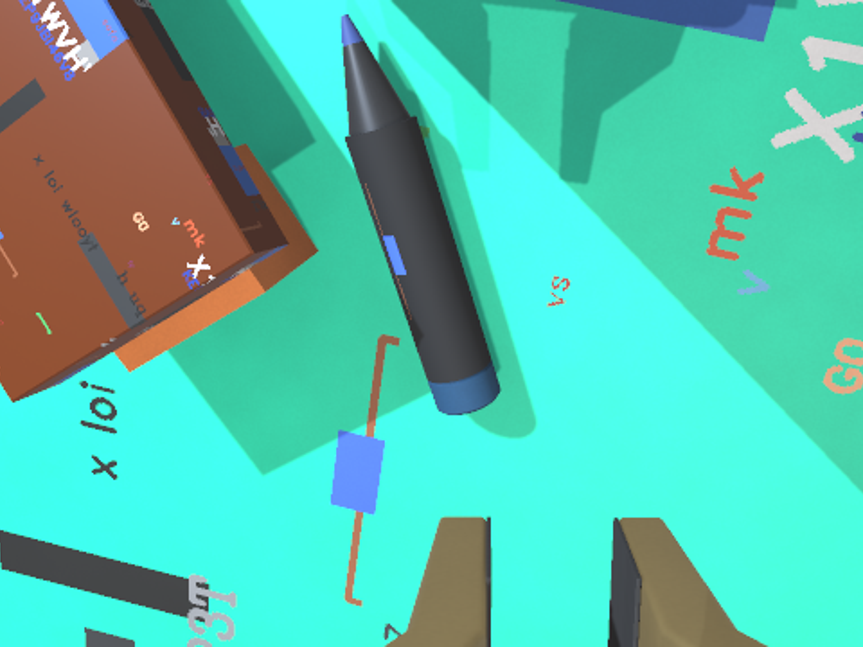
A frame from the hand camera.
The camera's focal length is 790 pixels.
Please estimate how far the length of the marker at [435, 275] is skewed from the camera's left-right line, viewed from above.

72°

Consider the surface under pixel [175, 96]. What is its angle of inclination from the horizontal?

90°

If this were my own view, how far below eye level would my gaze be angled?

64°

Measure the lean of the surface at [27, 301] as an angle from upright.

81°

